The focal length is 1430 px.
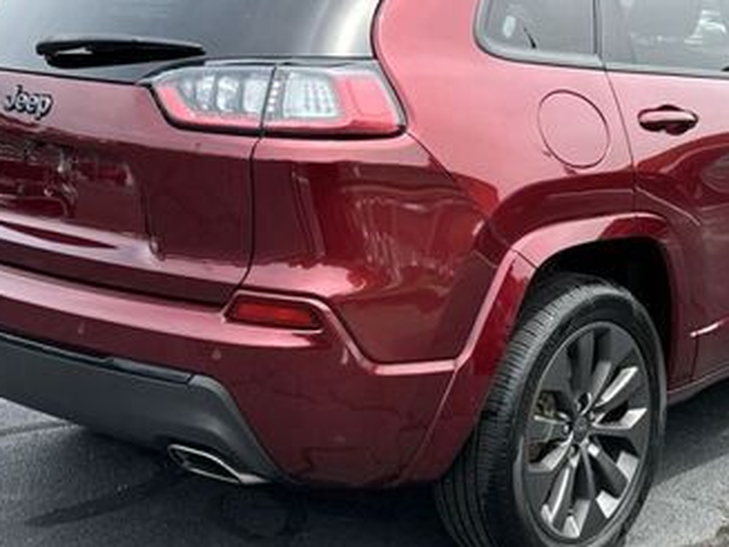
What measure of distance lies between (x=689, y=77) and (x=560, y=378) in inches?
37.6

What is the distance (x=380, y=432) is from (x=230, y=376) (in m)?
0.35

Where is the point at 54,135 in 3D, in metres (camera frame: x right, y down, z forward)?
(-0.71, -0.32, 3.34)

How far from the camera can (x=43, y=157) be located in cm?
340

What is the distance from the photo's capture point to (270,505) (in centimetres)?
409

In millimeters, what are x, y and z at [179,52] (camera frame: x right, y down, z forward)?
(-414, -495, 3230)

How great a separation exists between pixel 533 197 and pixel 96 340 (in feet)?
3.38

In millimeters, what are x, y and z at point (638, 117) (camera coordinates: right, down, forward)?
(695, -395, 3591)

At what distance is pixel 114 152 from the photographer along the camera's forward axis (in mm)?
3207

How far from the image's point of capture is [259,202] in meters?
3.02

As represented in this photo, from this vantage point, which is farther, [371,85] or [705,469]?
[705,469]

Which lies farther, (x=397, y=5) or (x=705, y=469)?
(x=705, y=469)

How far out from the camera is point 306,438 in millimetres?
3081

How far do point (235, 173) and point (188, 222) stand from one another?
6.9 inches

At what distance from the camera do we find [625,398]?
144 inches

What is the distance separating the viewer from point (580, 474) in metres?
3.59

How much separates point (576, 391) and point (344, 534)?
788 mm

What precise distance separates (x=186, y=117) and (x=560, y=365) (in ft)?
3.54

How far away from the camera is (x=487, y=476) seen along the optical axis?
10.9ft

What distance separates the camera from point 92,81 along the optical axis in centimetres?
331
